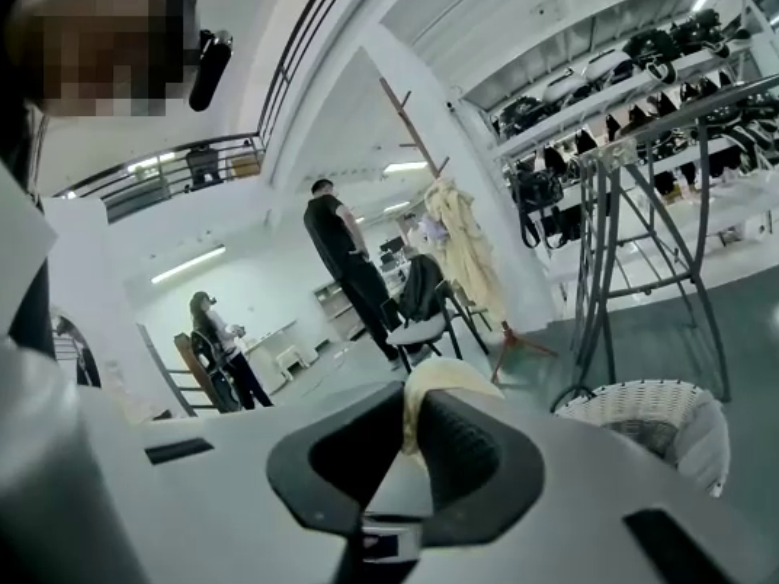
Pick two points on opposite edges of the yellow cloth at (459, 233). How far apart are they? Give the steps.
Real span ~ 59.1 cm
Opposite edges: (445, 179), (478, 305)
Span in pixels = sqrt((478 - 445)**2 + (305 - 179)**2) = 130 px
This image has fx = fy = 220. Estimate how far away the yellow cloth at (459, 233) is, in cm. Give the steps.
Depth = focal length * real span / span in pixels = 220 * 59.1 / 130 = 100.0 cm
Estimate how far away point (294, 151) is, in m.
2.054
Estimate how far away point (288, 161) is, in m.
2.202
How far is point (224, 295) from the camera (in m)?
2.873
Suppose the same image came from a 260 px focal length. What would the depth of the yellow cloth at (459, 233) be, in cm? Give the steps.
Depth = focal length * real span / span in pixels = 260 * 59.1 / 130 = 118.2 cm
